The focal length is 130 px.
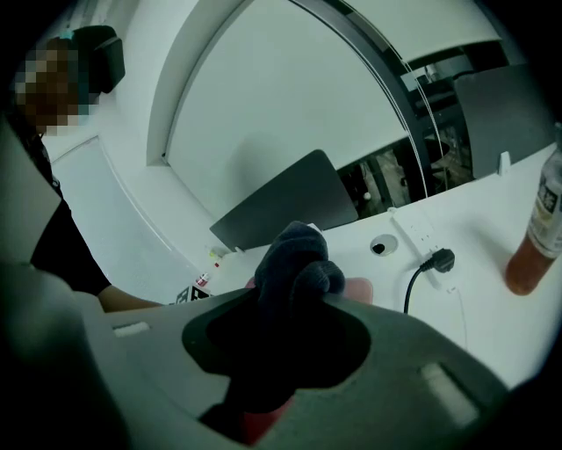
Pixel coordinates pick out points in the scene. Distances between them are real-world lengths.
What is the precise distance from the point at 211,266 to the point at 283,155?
36.38 inches

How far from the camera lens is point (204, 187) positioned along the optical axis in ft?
2.77

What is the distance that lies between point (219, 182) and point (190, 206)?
0.41 m

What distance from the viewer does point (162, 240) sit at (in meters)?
0.78

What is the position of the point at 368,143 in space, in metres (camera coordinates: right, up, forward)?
(0.297, 0.264, 0.360)

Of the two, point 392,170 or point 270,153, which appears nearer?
point 270,153

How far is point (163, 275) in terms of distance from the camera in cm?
72.1

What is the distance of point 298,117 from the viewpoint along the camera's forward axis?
398 millimetres

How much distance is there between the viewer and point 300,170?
0.34 meters

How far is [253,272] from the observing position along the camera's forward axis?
552 millimetres

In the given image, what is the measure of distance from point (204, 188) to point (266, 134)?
61.5 centimetres

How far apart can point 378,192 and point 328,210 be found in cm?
169.9

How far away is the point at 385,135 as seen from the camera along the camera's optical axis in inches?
12.64

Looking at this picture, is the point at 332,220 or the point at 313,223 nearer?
the point at 332,220

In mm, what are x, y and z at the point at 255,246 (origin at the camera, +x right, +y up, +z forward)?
(-132, -128, 697)

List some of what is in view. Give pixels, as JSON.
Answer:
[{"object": "cloth", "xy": [296, 264]}]

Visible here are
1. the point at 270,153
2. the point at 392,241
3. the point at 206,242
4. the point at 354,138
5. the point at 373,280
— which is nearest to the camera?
the point at 373,280

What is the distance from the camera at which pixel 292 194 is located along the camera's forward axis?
39.6 centimetres
